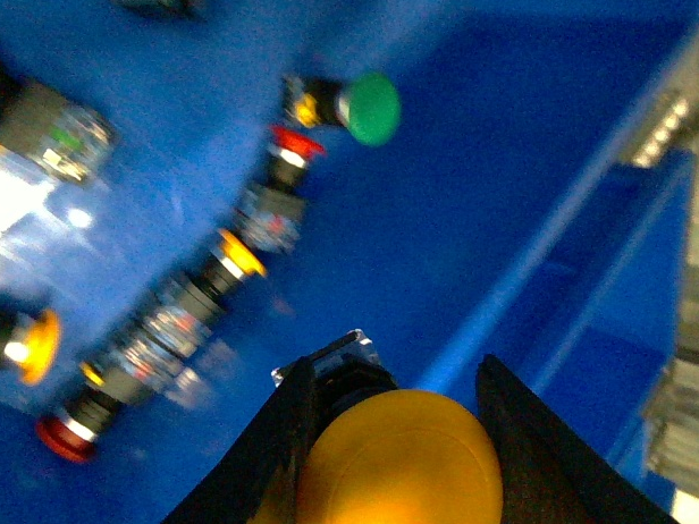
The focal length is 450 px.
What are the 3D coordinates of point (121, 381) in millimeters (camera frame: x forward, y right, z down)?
(269, -136, 72)

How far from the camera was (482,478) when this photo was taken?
0.251 ft

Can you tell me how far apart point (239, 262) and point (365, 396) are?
0.217m

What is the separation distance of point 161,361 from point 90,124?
143 millimetres

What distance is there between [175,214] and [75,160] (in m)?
0.068

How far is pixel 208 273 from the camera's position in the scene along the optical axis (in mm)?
299

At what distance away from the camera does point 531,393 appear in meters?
0.086

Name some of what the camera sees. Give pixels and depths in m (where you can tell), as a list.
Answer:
- source crate [464, 242]
- green-capped button [373, 108]
- yellow-orange button [396, 480]: 0.074 m

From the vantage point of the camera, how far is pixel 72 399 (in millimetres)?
264

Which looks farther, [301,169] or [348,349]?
[301,169]

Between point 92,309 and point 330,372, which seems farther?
point 92,309

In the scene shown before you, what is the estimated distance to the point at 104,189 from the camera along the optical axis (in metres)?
0.251

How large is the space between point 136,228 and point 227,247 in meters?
0.057

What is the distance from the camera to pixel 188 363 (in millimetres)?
290

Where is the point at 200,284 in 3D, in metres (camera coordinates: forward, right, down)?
(0.295, -0.097, 0.014)

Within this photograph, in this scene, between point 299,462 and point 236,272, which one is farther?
point 236,272

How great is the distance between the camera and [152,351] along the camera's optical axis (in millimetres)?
277

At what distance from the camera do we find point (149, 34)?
244mm
